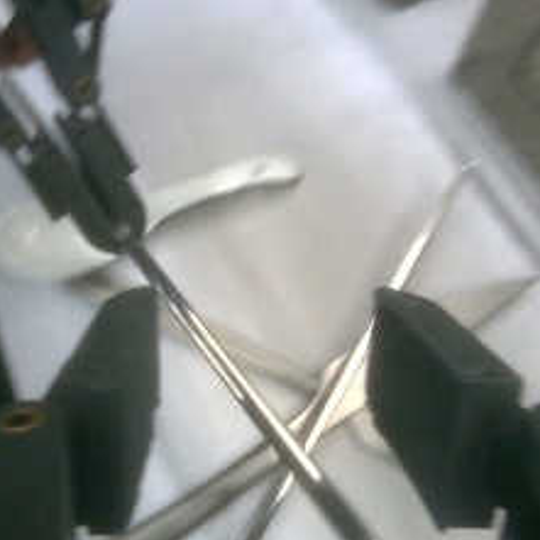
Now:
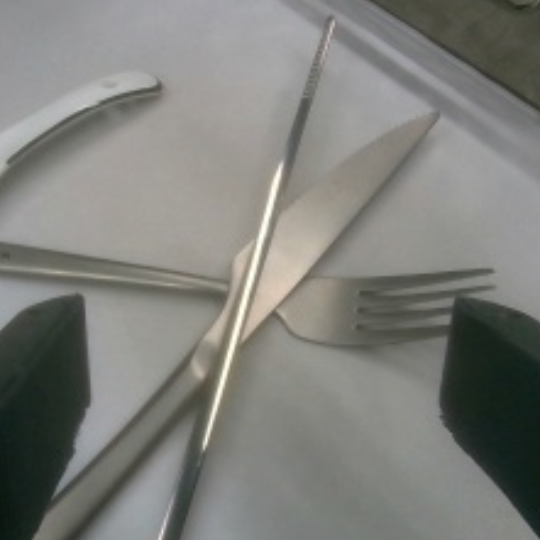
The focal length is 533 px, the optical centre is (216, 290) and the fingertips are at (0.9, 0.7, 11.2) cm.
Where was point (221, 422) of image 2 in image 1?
[295, 486]
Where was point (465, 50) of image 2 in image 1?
out of view
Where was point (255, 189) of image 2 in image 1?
[357, 301]
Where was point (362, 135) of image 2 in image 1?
[464, 275]
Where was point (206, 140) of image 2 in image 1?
[326, 242]
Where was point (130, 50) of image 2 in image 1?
[279, 136]
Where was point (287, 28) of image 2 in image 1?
[423, 149]
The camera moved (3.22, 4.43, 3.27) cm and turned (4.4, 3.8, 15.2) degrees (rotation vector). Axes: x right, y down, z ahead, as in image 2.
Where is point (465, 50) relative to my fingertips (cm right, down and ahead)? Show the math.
Match in image 1: out of view, so can't triangulate
Estimated depth ≈ 20.4 cm
Right of the camera = (x − centre x) × depth / focal length = (465 − 216) × 20.4 / 533 = 9.5 cm
Down from the camera = (y − centre y) × depth / focal length = (50 − 290) × 20.4 / 533 = -9.2 cm
Offset = (right, down, depth) − fingertips = (9.5, -9.2, 20.4) − (0.9, 0.7, 11.2) = (8.6, -9.9, 9.2) cm
Would closing now pinch that exact spot? no
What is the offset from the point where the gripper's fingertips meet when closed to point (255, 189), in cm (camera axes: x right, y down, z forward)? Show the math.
Match in image 1: (357, 301)
Lens distortion: small
With the camera's turn undone = (357, 301) rotated by (-4.4, -3.8, -15.2) degrees = (324, 309)
Disparity in y = 309 − 189 = 120 px
Pixels from centre = 309 − 290 = 19 px
Depth = (focal length × move down − pixels from centre × move ahead) / disparity = (533 × 4.43 − 19 × 3.27) / 120 = (2361.19 − 62.13) / 120 = 2299.06 / 120 = 19.2 cm
Right of the camera = (x − centre x) × depth / focal length = (255 − 216) × 19.2 / 533 = 1.4 cm
Down from the camera = (y − centre y) × depth / focal length = (189 − 290) × 19.2 / 533 = -3.6 cm
Offset = (right, down, depth) − fingertips = (1.4, -3.6, 19.2) − (0.9, 0.7, 11.2) = (0.5, -4.3, 8.0) cm
Would closing now pinch that exact spot? no
